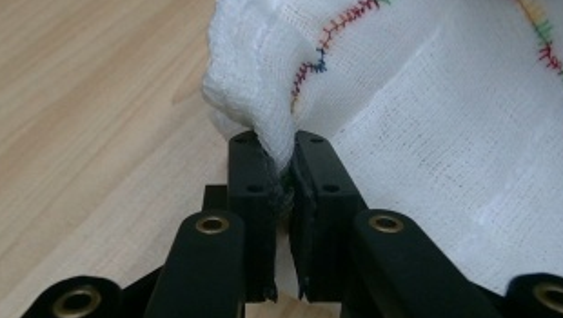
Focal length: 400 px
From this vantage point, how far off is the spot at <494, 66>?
5.3 inches
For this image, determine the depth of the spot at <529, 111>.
5.3 inches
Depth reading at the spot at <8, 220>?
5.4 inches
